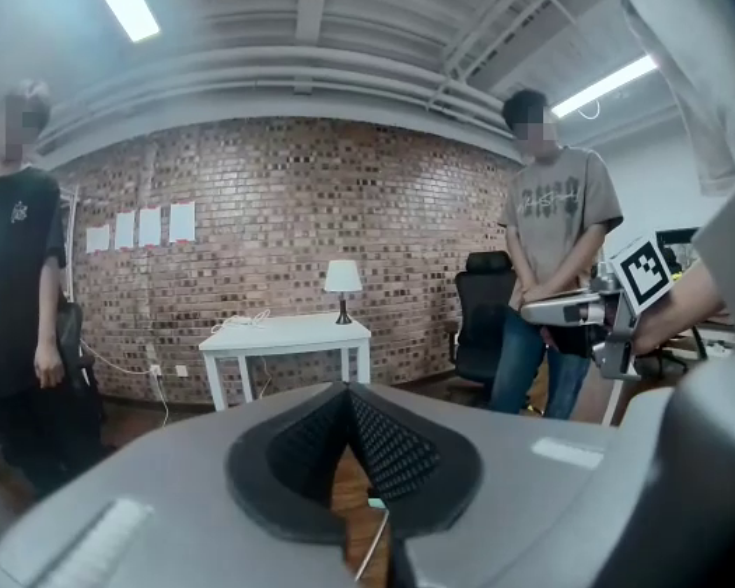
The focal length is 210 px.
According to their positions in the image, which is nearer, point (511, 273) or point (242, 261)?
point (242, 261)

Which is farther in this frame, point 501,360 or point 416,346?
point 416,346

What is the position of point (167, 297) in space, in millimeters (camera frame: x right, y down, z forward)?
(-1450, 54, 1151)

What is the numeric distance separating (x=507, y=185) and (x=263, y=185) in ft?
8.569

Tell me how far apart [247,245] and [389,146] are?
1467mm

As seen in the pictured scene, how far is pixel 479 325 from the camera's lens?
5.108ft

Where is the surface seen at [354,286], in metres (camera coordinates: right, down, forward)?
(-0.067, -0.041, 1.132)

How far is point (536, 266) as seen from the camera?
75.2 centimetres

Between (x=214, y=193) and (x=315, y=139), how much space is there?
35.67 inches

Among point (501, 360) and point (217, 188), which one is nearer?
point (501, 360)

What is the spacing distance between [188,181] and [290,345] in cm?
147.9

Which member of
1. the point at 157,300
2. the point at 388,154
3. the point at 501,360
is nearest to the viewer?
the point at 501,360

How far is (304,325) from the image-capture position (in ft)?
3.828

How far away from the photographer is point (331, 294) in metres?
1.542

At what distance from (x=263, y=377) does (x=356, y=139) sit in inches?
81.32

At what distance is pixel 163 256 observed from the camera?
3.660 feet

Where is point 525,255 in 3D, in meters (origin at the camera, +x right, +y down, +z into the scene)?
(0.694, -0.155, 0.811)

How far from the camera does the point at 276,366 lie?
1.448m

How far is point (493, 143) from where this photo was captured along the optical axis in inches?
80.11

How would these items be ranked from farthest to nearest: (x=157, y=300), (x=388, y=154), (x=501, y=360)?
(x=388, y=154) > (x=157, y=300) > (x=501, y=360)

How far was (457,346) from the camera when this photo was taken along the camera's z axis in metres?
1.709

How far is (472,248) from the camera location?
1.942 metres

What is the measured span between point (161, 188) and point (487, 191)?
3.053m
